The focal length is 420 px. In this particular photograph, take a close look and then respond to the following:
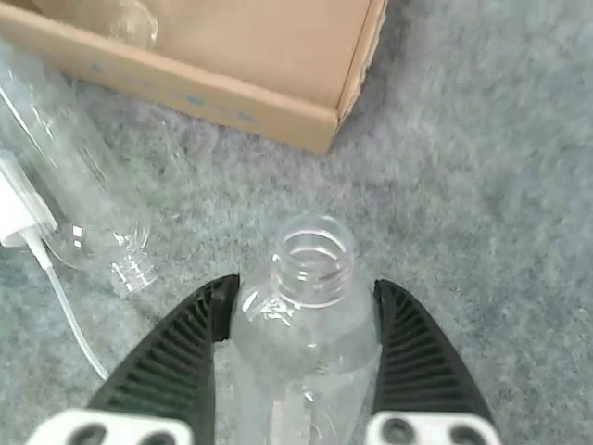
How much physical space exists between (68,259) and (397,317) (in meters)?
0.173

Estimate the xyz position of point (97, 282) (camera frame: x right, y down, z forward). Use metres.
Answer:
(-0.104, 0.030, 0.211)

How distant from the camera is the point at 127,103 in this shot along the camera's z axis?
0.219m

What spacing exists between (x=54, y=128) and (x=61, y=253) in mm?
61

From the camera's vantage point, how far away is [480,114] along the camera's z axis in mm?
230

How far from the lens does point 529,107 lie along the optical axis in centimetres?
23.3

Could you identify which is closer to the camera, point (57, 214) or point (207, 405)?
point (207, 405)

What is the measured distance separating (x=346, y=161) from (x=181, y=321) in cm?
13.8

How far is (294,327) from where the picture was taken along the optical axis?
0.410ft

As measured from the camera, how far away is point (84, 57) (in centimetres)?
18.2

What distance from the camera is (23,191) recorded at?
0.196 meters

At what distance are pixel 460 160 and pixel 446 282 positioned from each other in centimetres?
6.5

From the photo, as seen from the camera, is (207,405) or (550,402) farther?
(550,402)

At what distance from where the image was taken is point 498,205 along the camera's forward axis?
0.724ft

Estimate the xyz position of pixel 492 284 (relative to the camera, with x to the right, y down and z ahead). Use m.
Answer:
(0.096, 0.031, 0.215)

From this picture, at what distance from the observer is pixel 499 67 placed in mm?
237

